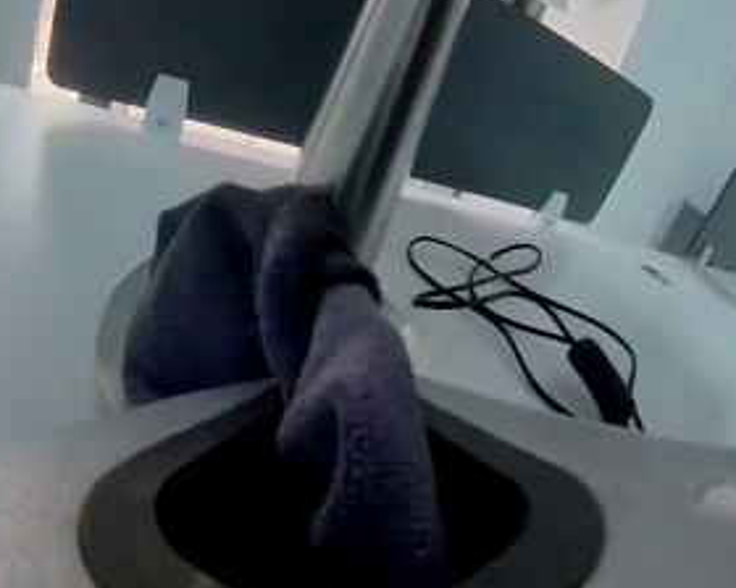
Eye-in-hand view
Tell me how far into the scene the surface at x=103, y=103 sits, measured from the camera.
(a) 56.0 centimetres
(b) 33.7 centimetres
b

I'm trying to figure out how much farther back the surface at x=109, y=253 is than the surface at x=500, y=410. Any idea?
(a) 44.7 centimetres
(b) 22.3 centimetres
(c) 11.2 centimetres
c

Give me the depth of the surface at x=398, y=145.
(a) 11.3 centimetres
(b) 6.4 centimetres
a

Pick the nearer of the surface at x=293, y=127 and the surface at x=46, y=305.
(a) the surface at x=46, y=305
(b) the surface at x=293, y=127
a

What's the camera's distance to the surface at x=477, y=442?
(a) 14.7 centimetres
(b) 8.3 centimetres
b

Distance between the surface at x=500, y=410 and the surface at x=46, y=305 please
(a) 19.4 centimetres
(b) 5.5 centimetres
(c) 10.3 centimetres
a

